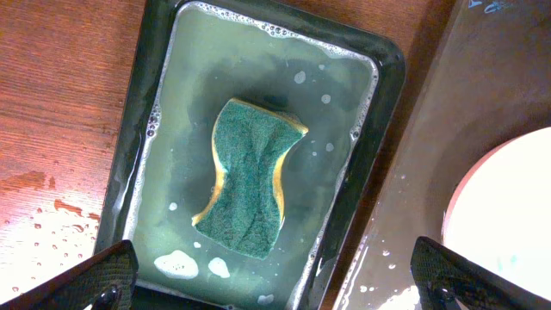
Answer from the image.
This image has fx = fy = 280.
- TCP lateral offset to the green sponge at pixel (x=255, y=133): Left by 16 millimetres.
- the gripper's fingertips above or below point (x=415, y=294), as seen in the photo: Above.
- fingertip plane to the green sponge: 130 millimetres.
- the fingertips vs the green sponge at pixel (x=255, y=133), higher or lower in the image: Lower.
